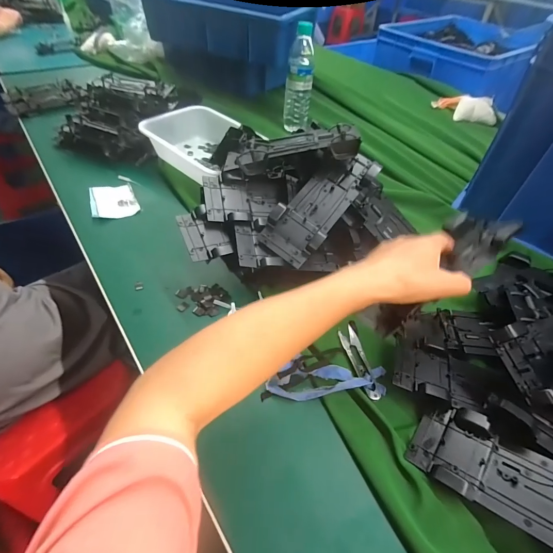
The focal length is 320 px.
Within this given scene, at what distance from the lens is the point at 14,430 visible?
1.877ft

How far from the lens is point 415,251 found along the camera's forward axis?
0.30 meters

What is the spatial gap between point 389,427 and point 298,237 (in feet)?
0.82

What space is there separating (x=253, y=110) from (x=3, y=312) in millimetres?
748

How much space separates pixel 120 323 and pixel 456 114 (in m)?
1.04

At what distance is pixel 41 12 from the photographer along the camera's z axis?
1.43 meters

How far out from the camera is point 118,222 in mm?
561

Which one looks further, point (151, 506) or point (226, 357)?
point (226, 357)

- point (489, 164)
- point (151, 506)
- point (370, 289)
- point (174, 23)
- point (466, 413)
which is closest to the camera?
point (151, 506)

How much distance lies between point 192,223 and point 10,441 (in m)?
0.54

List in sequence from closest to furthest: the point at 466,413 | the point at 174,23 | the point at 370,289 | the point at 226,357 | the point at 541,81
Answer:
the point at 226,357
the point at 370,289
the point at 466,413
the point at 541,81
the point at 174,23

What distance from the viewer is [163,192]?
628 mm

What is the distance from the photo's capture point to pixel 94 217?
554 millimetres

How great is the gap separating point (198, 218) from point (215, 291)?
10.6cm

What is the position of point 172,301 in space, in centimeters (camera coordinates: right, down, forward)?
(-14.8, 3.5, 45.1)

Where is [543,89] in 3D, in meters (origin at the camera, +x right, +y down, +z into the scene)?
(0.364, -0.255, 0.432)

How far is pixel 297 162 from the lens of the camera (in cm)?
46.3

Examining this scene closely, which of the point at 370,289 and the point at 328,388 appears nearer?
the point at 370,289

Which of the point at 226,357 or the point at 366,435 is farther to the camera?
the point at 366,435

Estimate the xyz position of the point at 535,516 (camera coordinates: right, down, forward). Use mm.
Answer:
(221, 204, 270)

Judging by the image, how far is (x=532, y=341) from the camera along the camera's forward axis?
35.4 cm

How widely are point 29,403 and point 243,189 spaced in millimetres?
527

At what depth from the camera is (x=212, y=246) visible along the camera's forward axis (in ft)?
1.41
